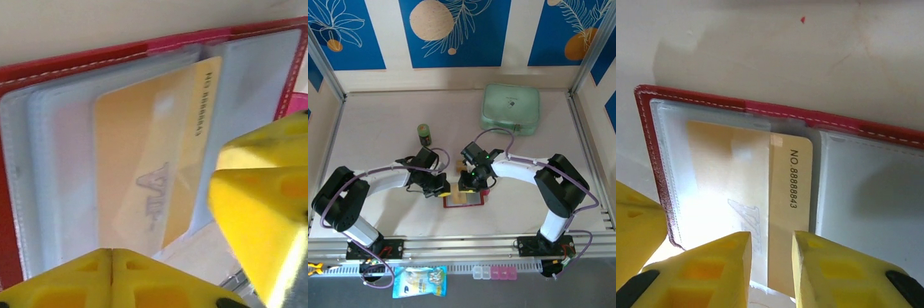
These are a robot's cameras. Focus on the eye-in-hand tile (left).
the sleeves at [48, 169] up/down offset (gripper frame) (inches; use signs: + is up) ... +1.1
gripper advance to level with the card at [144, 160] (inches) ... 1.1
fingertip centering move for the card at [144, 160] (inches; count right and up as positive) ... (+0.4, +0.7)
